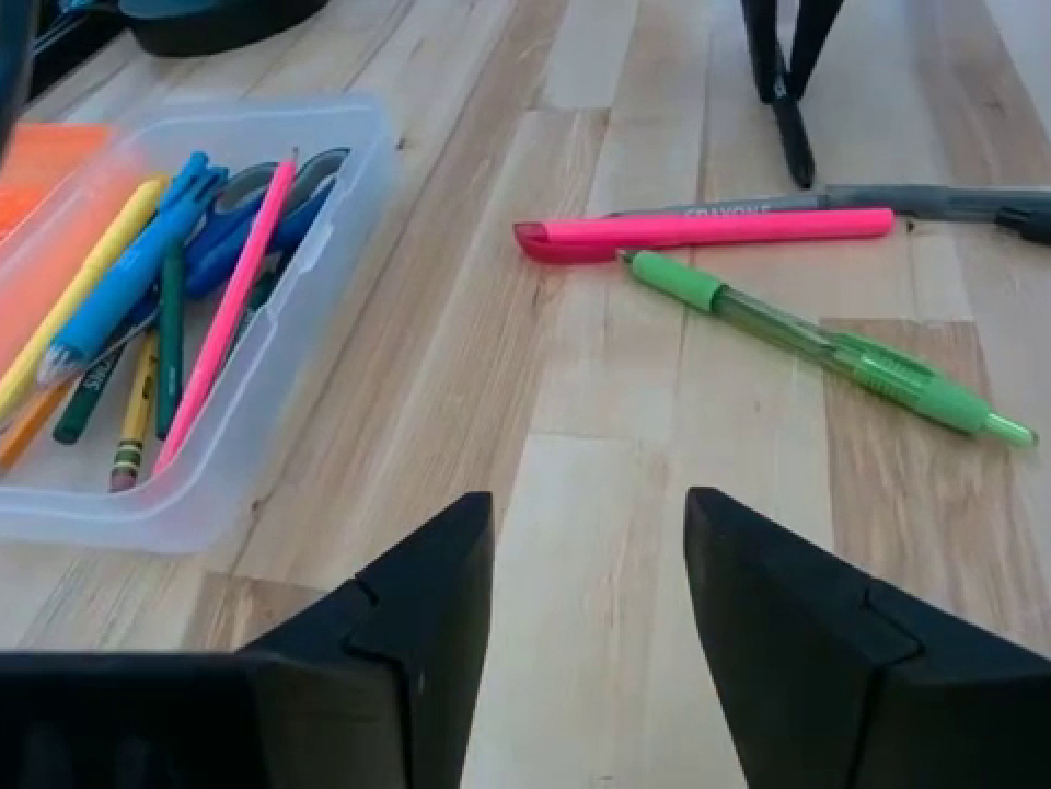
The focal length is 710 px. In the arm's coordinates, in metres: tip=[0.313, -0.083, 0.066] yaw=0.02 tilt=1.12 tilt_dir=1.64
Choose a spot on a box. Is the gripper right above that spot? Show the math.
Box: pixel (110, 329)
Spot straight below the gripper: (608, 711)
Gap right in the picture ≈ -0.163 m
Gap up in the picture ≈ 0.129 m
Picture right, in the arm's axes = (cos(yaw), sin(yaw)) = (cos(0.02), sin(0.02)) = (1.000, 0.020)
Picture up, in the arm's axes = (-sin(yaw), cos(yaw)) = (-0.020, 1.000)
Move = gap right × picture right + gap up × picture up = -0.163 × (1.000, 0.020) + 0.129 × (-0.020, 1.000) = (-0.166, 0.126) m
New position = tip + move = (0.313, -0.083) + (-0.166, 0.126) = (0.147, 0.043) m
Length of the move = √((-0.166)² + 0.126²) = 0.208 m
Lined up (within 0.02 m)? 0.208 ≥ 0.02, so no
